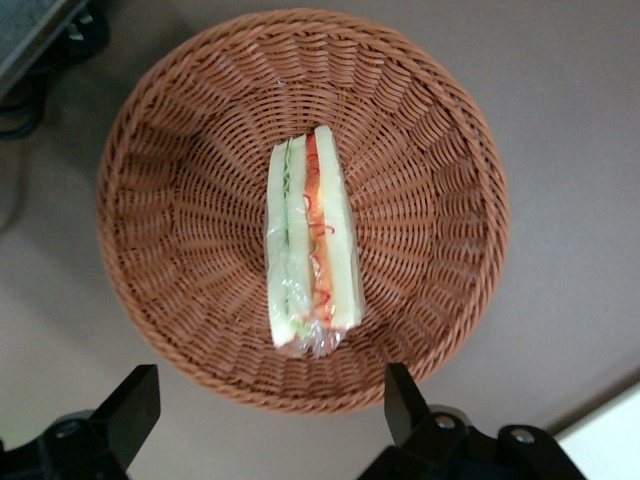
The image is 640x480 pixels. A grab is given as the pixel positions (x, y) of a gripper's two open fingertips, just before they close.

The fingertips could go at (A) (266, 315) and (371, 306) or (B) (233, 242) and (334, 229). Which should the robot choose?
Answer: A

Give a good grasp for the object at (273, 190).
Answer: [[252, 290], [371, 254]]

